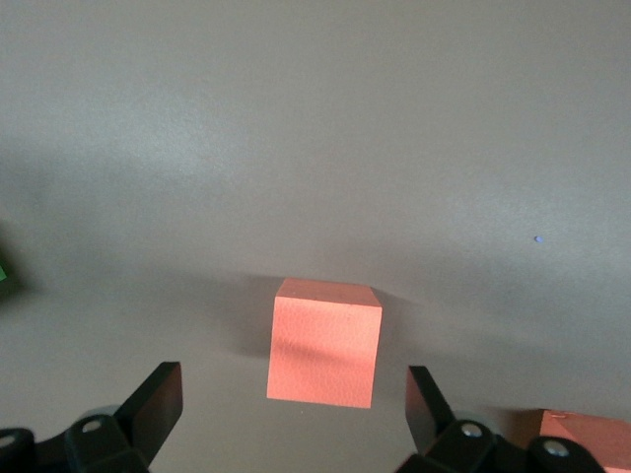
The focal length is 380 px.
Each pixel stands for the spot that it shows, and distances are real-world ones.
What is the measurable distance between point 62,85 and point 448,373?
343 millimetres

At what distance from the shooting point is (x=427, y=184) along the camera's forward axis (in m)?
0.265

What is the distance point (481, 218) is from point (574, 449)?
0.191m

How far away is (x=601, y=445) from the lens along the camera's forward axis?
0.780ft

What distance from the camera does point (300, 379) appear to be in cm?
21.6

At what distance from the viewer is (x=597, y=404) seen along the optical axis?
27.5cm

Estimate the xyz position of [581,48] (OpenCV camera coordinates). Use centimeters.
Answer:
(17.5, -12.8, 25.3)

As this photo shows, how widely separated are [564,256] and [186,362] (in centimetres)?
28.1

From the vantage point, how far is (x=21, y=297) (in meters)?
0.281

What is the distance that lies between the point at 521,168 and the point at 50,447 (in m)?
0.285

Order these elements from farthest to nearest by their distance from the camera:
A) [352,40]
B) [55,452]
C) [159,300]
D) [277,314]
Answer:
[159,300], [352,40], [277,314], [55,452]

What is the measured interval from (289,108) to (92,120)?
0.140 meters

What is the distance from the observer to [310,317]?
0.212 metres

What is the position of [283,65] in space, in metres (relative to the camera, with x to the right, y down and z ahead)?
(-0.024, -0.120, 0.260)

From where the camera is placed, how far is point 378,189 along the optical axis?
26.6cm

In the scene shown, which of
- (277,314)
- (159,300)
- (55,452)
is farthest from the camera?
(159,300)

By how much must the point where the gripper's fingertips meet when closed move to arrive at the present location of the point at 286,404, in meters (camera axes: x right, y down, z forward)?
(-0.013, 0.059, 0.117)

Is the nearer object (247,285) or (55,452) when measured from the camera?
(55,452)

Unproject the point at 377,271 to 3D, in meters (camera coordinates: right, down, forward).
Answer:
(0.041, 0.022, 0.271)

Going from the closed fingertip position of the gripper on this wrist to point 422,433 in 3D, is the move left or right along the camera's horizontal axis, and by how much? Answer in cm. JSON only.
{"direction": "right", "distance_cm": 4.5}

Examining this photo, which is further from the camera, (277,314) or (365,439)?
(365,439)

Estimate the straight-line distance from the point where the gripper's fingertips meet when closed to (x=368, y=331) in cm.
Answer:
6.2

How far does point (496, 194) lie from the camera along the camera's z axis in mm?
264

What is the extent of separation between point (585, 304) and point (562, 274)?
2.8cm

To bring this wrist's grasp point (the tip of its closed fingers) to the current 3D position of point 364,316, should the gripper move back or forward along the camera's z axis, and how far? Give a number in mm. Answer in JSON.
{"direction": "forward", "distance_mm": 47}

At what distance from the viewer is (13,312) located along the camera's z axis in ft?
0.925

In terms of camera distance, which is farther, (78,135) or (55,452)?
(78,135)
